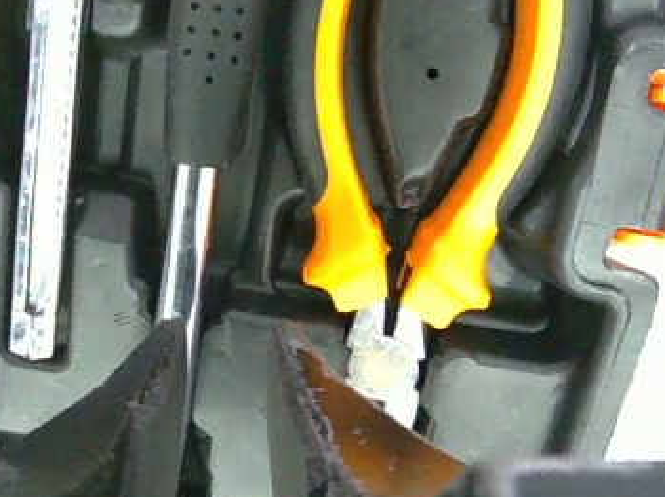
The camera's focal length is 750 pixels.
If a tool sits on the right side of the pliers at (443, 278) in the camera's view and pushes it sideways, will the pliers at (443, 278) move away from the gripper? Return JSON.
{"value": "no"}
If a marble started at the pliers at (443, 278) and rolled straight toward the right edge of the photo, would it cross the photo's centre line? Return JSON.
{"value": "no"}
